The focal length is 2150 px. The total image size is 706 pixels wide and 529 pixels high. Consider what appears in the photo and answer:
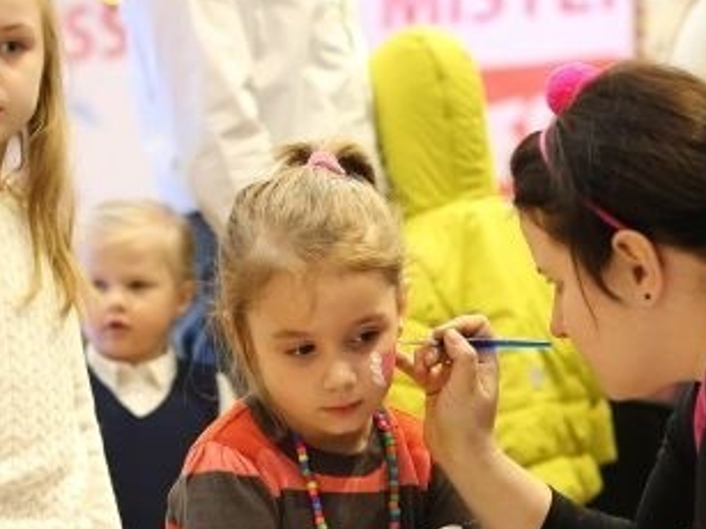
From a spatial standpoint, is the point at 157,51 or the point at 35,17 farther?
the point at 157,51

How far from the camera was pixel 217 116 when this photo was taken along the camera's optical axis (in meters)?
3.32

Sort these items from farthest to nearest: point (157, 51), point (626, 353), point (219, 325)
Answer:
point (157, 51)
point (219, 325)
point (626, 353)

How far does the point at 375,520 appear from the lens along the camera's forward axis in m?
2.23

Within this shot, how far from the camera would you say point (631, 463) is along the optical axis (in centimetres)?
399

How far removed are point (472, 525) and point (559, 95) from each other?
0.50 m

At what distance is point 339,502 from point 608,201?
0.47 metres

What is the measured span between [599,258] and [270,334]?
0.39 meters

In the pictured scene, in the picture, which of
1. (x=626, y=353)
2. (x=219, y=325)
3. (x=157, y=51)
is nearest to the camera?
(x=626, y=353)

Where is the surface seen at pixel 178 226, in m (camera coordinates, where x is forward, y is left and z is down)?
(3.62, 0.29, -0.06)

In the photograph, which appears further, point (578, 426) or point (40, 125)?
point (578, 426)

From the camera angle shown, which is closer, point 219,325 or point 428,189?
point 219,325

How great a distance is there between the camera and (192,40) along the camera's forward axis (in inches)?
132

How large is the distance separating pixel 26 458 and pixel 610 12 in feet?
23.6

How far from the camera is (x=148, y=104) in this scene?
353 cm

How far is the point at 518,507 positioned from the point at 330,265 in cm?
32

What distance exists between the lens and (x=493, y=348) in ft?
7.34

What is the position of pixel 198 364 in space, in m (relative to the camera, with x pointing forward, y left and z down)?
(3.45, 0.25, 0.16)

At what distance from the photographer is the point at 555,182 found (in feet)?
6.56

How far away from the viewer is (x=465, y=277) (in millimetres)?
3583

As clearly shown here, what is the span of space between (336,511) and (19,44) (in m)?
0.67

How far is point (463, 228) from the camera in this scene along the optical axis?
11.8 feet

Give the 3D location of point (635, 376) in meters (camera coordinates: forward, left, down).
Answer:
(2.03, -0.27, 0.11)
